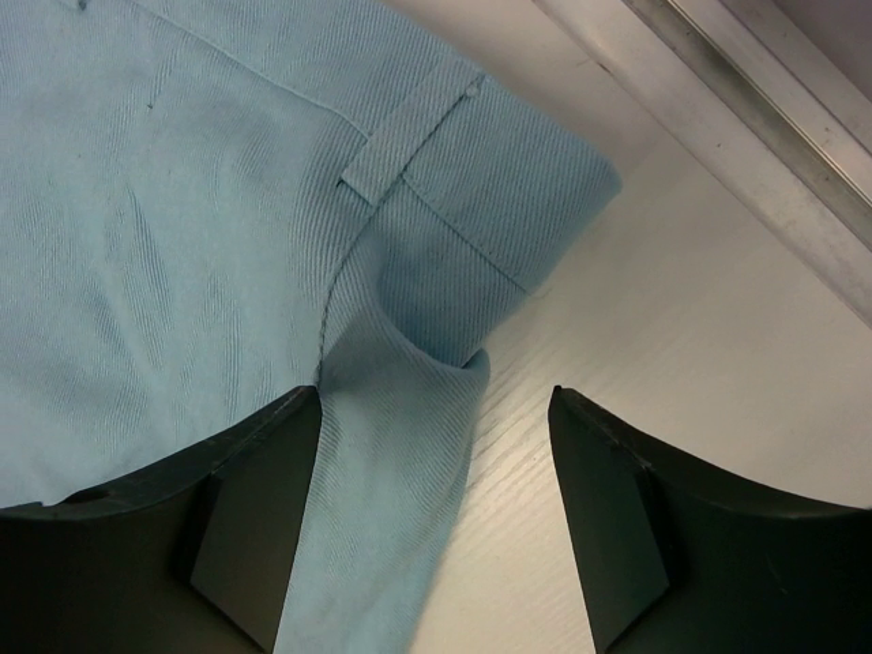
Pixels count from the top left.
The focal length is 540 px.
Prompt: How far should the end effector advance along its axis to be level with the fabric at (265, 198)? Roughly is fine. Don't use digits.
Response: Two inches.

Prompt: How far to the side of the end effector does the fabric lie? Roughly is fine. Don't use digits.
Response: Left two inches.

